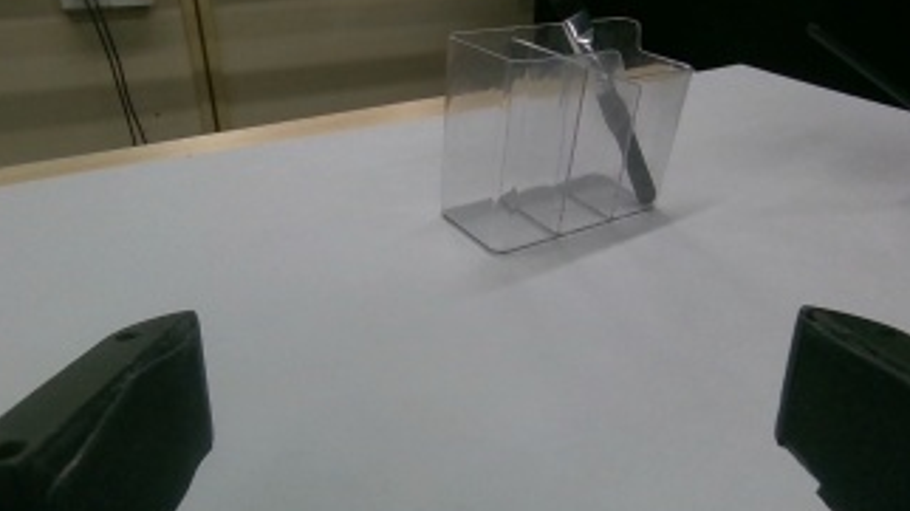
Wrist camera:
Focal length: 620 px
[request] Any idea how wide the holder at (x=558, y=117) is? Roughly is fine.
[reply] around 5 in
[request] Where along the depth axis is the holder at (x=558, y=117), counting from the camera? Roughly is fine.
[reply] around 12 in
